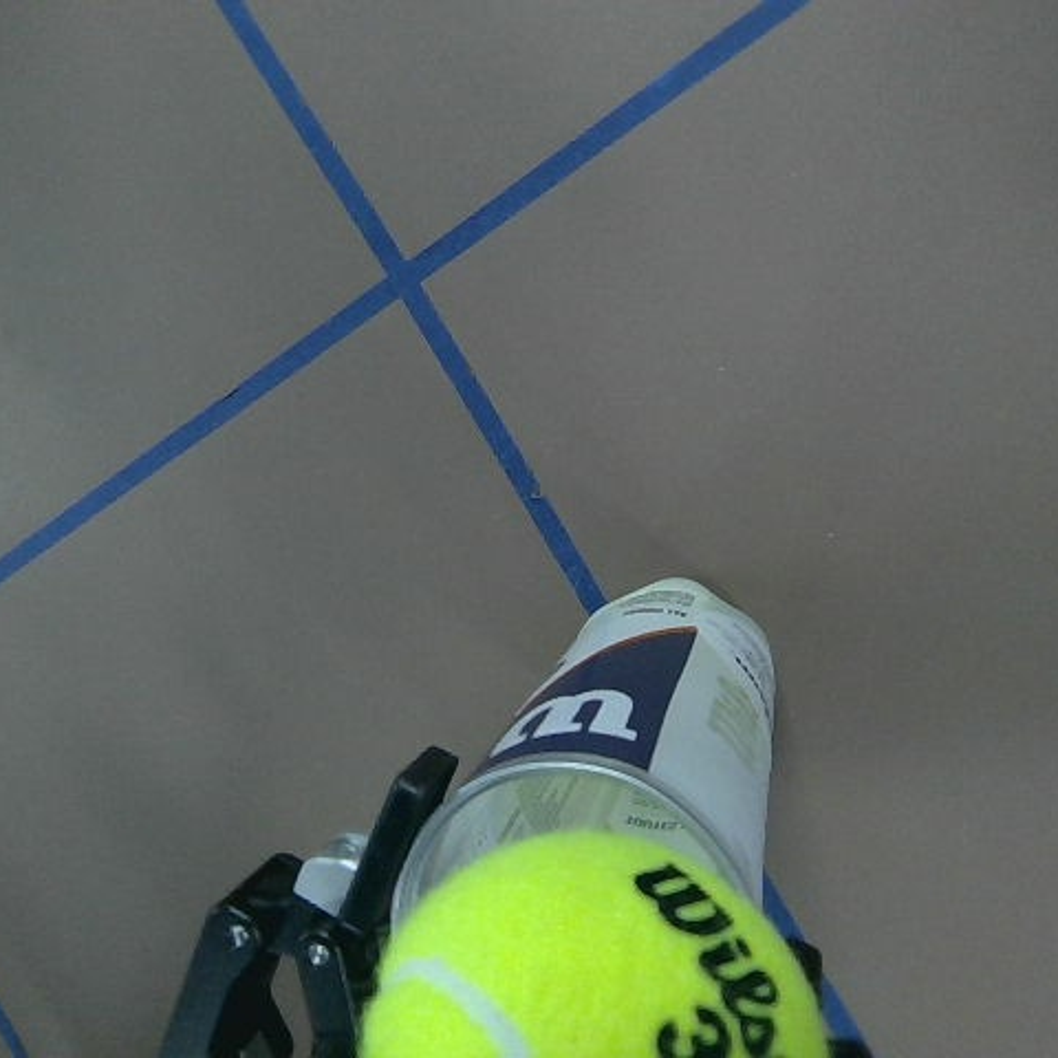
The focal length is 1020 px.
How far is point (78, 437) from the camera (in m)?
0.467
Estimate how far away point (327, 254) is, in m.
0.420
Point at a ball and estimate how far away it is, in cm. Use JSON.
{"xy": [576, 942], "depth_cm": 14.0}
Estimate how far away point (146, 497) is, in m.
0.461
